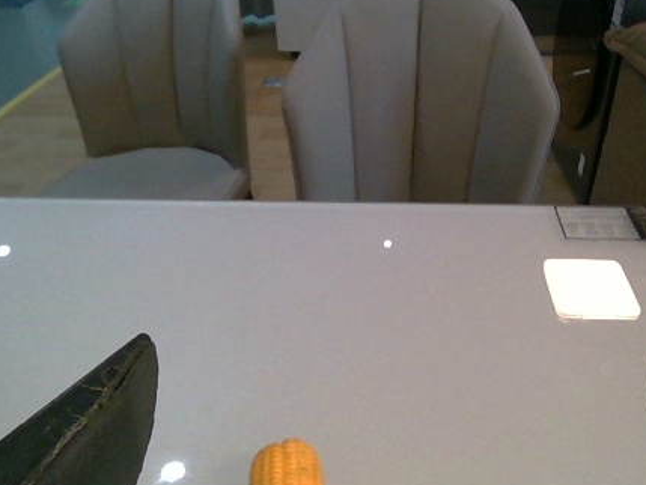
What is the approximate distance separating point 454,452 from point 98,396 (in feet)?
1.482

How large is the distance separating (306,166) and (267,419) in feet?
1.960

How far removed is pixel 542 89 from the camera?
971mm

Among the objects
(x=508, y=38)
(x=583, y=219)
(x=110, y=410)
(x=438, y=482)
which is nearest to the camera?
(x=110, y=410)

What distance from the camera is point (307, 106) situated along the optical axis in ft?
3.321

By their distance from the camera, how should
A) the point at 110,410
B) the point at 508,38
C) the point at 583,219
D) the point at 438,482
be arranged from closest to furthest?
the point at 110,410 → the point at 438,482 → the point at 583,219 → the point at 508,38

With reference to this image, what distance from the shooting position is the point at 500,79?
994 millimetres

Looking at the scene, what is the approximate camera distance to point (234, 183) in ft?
4.696

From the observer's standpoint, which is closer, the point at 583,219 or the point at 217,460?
the point at 217,460

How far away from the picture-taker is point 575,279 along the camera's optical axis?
669mm

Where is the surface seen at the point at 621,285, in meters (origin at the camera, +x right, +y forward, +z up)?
(0.336, 0.658, -0.048)

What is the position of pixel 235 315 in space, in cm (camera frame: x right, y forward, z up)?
(-9.3, 65.2, -7.8)

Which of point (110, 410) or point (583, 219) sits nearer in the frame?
point (110, 410)

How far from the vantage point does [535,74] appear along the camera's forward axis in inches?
38.25

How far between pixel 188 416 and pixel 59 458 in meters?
0.480

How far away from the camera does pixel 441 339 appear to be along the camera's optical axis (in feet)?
1.984

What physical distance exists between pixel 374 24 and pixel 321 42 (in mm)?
97

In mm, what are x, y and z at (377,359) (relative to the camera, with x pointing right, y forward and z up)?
(53, 587, -114)

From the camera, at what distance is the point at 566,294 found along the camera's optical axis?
65.1 centimetres

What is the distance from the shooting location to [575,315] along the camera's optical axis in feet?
2.046

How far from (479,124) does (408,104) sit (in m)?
0.130

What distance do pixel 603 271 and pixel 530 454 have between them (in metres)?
0.286
